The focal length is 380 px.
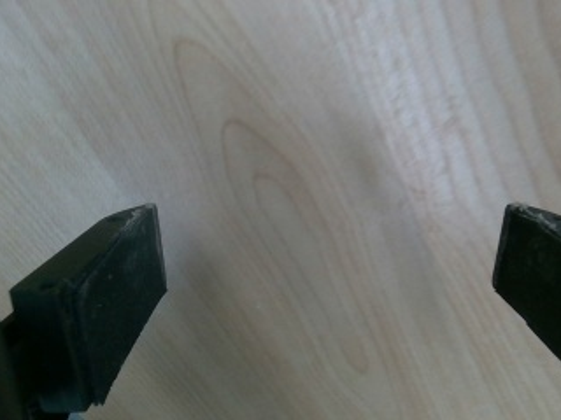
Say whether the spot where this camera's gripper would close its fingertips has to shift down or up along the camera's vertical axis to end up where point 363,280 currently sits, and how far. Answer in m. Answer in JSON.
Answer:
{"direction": "down", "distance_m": 0.022}

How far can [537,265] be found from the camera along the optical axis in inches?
2.95

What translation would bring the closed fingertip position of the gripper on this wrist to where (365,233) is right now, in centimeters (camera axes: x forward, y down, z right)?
(3.4, 0.3, 1.6)

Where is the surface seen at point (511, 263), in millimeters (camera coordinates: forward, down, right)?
(83, 12, 53)

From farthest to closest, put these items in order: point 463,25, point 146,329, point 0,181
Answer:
1. point 146,329
2. point 0,181
3. point 463,25

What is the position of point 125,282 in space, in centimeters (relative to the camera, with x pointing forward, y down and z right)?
(7.6, 1.4, -3.0)

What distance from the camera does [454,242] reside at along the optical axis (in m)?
0.144

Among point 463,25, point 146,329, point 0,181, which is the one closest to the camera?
point 463,25

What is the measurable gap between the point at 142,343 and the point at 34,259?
5.4cm

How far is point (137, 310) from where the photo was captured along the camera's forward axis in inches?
3.15

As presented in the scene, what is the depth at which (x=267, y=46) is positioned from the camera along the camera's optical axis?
0.410ft

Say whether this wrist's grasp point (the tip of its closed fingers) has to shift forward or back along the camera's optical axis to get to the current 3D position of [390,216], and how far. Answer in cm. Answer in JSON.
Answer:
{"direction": "forward", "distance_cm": 3.2}

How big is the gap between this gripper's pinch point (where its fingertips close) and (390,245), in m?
0.045

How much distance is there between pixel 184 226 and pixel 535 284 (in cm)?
11.3

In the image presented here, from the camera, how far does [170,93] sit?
0.131 m

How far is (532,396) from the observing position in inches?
6.50

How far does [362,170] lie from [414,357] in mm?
87

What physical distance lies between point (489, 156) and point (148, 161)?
4.82 inches

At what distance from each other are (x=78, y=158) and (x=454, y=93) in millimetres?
133

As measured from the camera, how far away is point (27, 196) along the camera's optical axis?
0.142 m

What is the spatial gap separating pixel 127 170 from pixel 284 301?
7.9 centimetres

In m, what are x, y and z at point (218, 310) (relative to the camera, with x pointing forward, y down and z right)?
(0.160, 0.042, -0.025)

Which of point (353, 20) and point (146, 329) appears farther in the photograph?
point (146, 329)

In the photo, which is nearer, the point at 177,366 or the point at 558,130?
the point at 558,130

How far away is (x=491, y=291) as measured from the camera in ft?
0.489

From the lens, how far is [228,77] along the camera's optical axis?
0.422 ft
